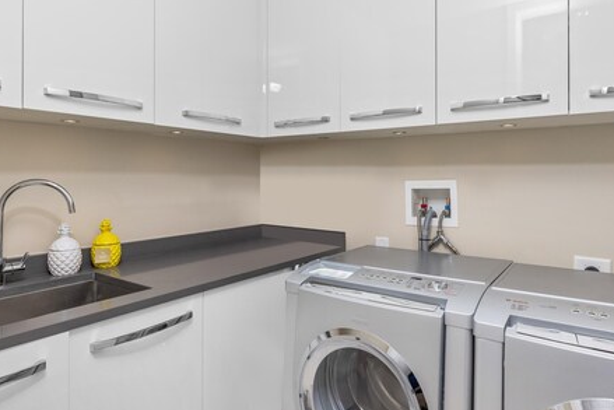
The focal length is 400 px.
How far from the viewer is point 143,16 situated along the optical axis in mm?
1366

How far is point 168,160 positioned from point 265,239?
70cm

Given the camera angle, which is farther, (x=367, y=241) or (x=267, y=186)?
(x=267, y=186)

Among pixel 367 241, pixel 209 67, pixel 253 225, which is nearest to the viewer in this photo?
pixel 209 67

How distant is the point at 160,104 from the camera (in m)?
1.45

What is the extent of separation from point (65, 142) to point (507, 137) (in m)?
1.74

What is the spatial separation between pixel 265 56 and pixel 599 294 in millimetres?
1572

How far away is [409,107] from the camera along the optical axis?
4.71ft

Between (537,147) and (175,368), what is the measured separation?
4.97 ft

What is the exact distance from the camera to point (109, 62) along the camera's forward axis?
1.29 metres

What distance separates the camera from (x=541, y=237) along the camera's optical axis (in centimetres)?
153

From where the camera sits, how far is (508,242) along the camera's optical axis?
5.24 feet

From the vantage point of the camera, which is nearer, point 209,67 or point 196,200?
point 209,67

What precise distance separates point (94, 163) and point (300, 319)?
3.40ft

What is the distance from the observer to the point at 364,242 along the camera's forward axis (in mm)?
1962

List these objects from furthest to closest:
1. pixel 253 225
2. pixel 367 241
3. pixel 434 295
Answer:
1. pixel 253 225
2. pixel 367 241
3. pixel 434 295

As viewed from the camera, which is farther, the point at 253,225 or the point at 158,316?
the point at 253,225

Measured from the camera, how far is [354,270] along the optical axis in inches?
56.1

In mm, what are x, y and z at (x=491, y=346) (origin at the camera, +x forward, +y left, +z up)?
(1006, -465, -352)

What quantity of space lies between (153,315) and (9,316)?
0.49 meters

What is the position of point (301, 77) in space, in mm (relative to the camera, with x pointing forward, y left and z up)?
(1724, 22, 564)

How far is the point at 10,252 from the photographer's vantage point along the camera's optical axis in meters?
1.43

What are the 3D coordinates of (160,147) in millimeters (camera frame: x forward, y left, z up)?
(1850, 673, 269)
